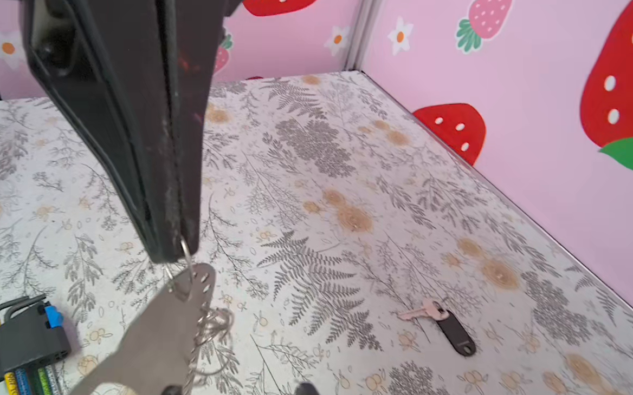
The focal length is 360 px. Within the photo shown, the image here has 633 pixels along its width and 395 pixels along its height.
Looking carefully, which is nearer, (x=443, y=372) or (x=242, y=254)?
(x=443, y=372)

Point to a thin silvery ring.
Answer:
(186, 249)

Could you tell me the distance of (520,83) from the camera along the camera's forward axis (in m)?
0.595

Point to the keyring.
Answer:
(186, 286)

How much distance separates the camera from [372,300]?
16.15 inches

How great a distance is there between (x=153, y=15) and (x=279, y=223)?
1.261ft

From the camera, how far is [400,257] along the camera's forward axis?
1.519ft

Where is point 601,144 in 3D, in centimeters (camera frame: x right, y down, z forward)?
(33.4, -6.0, 52.7)

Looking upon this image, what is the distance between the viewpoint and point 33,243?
0.347 meters

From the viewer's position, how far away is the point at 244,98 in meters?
0.657

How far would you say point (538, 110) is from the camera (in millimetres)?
580

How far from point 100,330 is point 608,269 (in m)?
0.598

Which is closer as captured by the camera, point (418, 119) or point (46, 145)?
point (46, 145)

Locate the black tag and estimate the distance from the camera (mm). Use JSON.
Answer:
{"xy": [451, 327], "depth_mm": 407}

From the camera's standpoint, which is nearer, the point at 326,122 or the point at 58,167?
the point at 58,167

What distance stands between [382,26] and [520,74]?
30.8cm

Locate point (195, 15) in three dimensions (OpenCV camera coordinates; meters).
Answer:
(-0.030, -0.042, 0.085)

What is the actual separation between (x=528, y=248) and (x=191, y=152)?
53.1cm

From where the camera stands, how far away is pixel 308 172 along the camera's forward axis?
0.539 metres

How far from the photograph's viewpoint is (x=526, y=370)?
0.399 m
